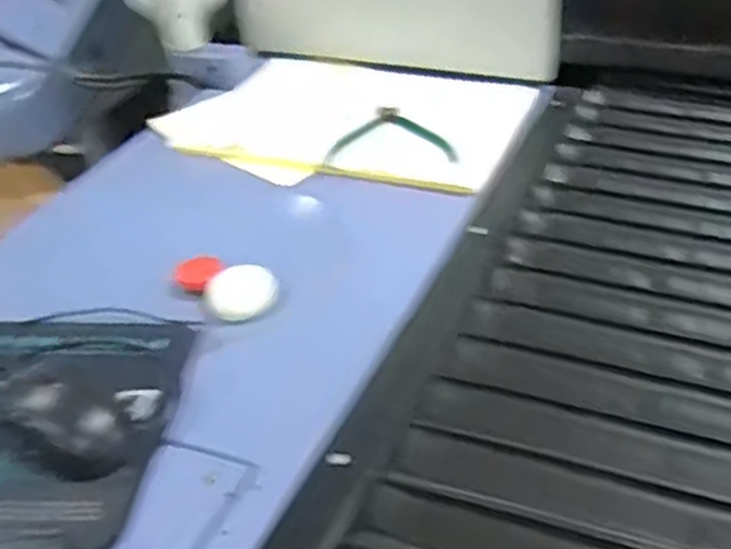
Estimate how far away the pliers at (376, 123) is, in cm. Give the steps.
Edge pixels: (325, 156), (458, 155)
Real span across the view ≈ 13.1 cm
Span in the image = √((458 - 325)² + (156 - 155)²) = 133 px
Focal length ≈ 830 px
Depth = focal length × real span / span in the image = 830 × 13.1 / 133 = 81.8 cm
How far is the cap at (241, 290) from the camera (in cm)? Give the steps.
Edge pixels: (203, 293), (279, 293)
Real span across the view ≈ 6.1 cm
Span in the image = 279 - 203 = 76 px
Depth = focal length × real span / span in the image = 830 × 6.1 / 76 = 66.6 cm
